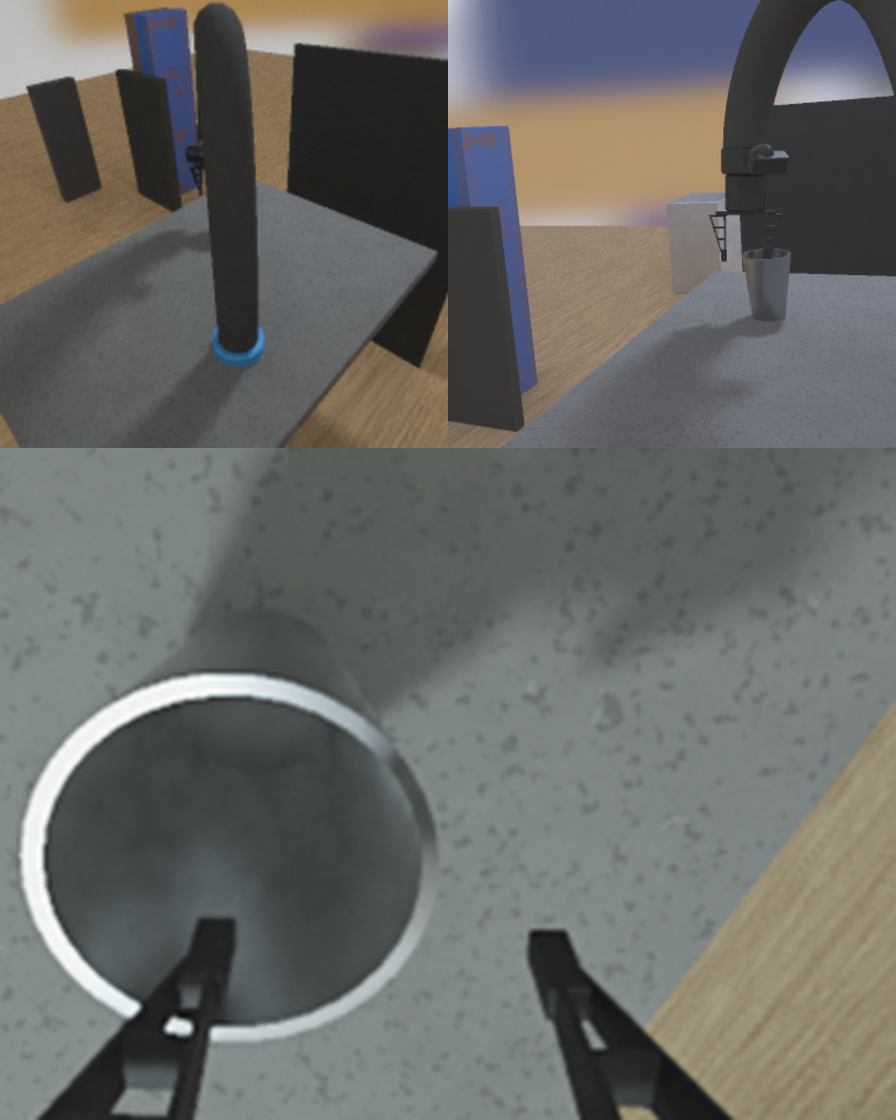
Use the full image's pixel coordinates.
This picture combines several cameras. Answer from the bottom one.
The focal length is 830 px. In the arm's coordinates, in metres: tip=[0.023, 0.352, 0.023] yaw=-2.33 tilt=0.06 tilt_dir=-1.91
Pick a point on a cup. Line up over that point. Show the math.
Cup: at (236, 831)
Spot straight below the gripper: (354, 768)
Error right in the image ≈ -0.033 m
Error up in the image ≈ -0.003 m
Image right, in the arm's axes = (cos(yaw), sin(yaw)) = (cos(-2.33), sin(-2.33)) = (-0.688, -0.725)
Image up, in the arm's axes = (-sin(yaw), cos(yaw)) = (0.725, -0.688)
Move = error right × image right + error up × image up = -0.033 × (-0.688, -0.725) + (-0.003) × (0.725, -0.688) = (0.021, 0.026) m
Goal = tip + move = (0.023, 0.352) + (0.021, 0.026) = (0.044, 0.378) m
Distance to move = √(0.021² + 0.026²) = 0.033 m
Lined up before the move (within 0.02 m)? 0.033 ≥ 0.02, so no
